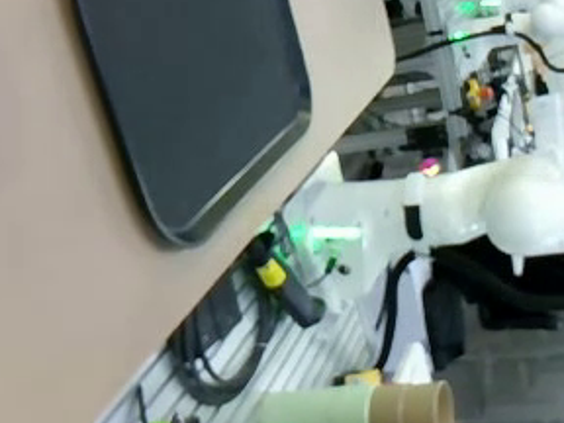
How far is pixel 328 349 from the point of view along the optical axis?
1154 millimetres

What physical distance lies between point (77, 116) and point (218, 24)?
223 millimetres

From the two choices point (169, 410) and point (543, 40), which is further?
point (543, 40)

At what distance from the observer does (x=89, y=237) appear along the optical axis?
474 millimetres

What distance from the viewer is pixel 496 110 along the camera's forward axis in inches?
99.86

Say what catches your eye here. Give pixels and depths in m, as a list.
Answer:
- black rounded tray [198, 63]: 0.615 m

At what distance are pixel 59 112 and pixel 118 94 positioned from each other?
65mm

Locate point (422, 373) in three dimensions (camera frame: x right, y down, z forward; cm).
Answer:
(27.6, 32.6, 139.0)

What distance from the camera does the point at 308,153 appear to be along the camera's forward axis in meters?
0.805

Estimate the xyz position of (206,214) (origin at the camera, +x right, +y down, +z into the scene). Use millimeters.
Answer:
(-64, 3, 601)

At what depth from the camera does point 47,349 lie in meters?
0.428

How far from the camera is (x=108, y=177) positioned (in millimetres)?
497

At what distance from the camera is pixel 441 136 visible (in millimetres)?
2759

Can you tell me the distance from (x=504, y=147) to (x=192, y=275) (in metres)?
2.037

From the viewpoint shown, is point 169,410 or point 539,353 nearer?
point 169,410

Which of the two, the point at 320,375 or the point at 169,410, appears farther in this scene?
the point at 320,375

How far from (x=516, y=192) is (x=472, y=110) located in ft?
5.314

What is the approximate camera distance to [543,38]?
222.2 centimetres
